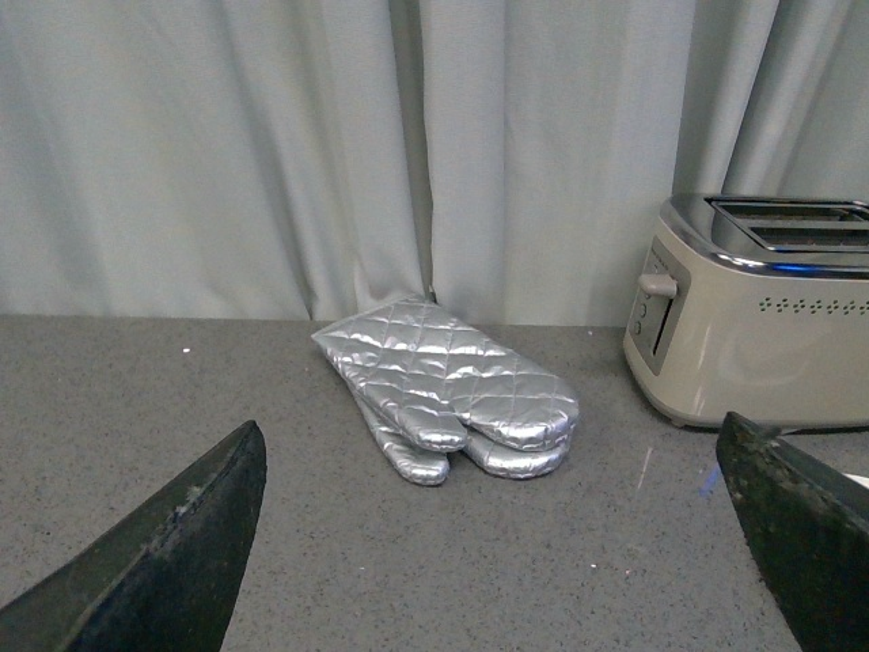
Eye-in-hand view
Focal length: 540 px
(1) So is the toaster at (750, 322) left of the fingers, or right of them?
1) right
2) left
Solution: 1
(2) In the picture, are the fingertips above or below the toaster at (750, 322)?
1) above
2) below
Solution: 2
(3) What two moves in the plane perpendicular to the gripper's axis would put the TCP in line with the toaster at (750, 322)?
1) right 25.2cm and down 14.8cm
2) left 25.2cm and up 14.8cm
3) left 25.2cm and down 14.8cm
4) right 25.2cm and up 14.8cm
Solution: 1
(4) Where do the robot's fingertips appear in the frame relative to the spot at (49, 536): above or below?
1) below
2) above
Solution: 2
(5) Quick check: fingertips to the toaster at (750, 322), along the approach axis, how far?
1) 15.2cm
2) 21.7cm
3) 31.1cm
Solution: 3
